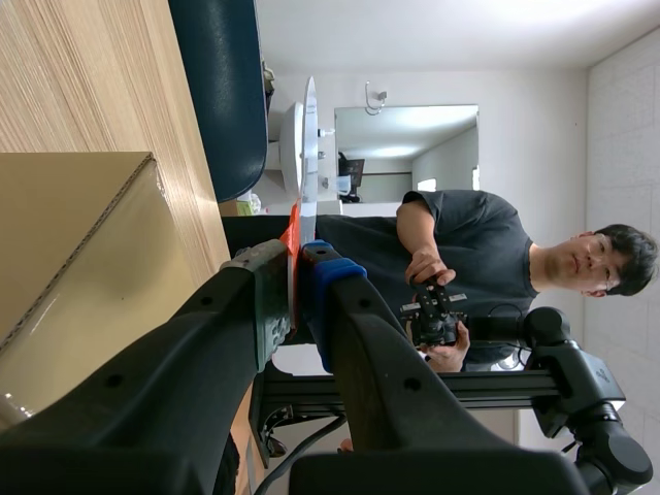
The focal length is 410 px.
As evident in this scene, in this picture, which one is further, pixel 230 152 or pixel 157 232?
pixel 230 152

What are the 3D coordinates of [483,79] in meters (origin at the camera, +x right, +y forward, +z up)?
(0.899, 2.455, 1.015)

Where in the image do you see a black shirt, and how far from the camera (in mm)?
(464, 258), 1137 mm

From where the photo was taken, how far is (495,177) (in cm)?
252.4

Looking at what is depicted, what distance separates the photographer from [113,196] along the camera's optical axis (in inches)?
5.02

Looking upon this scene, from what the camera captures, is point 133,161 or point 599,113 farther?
point 599,113

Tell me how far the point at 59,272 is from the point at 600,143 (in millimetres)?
2849

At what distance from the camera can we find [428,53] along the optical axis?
2208mm

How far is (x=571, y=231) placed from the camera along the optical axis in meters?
2.541

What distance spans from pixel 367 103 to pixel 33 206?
2.543m

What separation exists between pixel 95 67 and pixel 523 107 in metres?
2.652

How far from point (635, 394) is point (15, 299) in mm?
2794

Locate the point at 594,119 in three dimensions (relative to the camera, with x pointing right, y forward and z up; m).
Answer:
(1.554, 2.399, 0.761)

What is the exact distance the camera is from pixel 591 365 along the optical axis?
855 mm

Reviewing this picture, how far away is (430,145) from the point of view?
2.879m

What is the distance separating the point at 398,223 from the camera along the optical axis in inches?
44.85

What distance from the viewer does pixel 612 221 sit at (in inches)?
89.98
